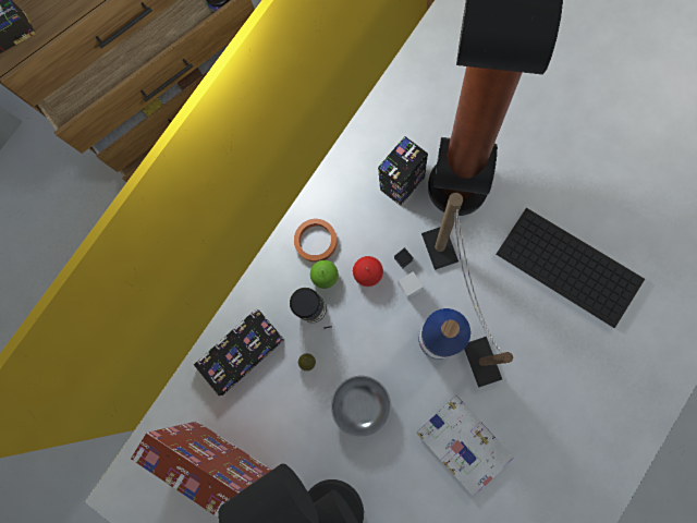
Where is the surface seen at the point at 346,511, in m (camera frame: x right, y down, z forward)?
(-0.003, 0.477, 1.110)

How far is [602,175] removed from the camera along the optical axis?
4.433 ft

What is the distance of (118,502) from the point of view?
4.261 ft

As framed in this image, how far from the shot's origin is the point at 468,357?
1.283 m

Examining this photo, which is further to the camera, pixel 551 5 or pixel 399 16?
pixel 399 16

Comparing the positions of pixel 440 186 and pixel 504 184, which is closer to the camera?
pixel 440 186

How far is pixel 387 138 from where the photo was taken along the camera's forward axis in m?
1.412

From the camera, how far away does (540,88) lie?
140.5 centimetres

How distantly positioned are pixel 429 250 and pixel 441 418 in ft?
1.234

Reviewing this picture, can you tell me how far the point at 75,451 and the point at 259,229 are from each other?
38.85 inches

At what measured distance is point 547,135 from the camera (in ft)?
4.530

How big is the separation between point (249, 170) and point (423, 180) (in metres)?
0.486

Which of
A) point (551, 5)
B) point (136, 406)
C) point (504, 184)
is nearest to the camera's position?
point (551, 5)

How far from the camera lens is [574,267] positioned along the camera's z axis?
4.272 feet

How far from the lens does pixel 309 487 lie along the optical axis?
127.1 centimetres

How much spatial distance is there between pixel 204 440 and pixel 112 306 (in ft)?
1.262

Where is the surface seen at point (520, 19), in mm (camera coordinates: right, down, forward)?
(213, -301, 721)

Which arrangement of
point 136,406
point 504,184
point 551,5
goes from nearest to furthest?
point 551,5
point 504,184
point 136,406

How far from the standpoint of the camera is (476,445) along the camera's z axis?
1.248 metres

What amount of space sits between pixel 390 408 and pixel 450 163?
53.1 centimetres

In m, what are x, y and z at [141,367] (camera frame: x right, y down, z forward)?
(-0.601, 0.308, 1.684)

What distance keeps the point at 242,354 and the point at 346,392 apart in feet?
0.818
